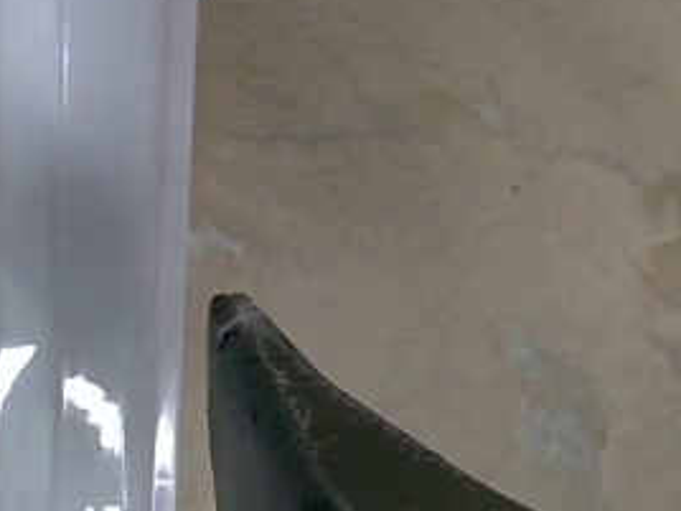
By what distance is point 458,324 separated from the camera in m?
0.20

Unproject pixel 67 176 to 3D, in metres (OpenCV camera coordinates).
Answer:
(-0.045, -0.013, 0.176)

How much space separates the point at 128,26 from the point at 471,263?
7.1 cm

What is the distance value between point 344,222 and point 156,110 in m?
0.04

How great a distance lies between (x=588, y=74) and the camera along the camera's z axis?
0.610 feet

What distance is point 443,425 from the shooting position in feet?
0.67

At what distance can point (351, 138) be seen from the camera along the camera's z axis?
0.599 ft

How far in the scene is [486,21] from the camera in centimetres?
18.0

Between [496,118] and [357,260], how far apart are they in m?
0.03

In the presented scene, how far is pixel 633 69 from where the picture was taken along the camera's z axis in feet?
0.61

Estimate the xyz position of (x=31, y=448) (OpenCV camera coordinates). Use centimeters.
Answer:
(-5.5, 3.4, 19.2)

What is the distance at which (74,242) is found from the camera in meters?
0.18

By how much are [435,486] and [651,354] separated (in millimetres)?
126

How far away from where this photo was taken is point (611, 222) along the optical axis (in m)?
0.20

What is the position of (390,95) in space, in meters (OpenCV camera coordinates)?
(0.008, -0.026, 0.181)

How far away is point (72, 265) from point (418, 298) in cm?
5.9

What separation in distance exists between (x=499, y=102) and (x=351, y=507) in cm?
11.5

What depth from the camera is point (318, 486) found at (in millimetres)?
85
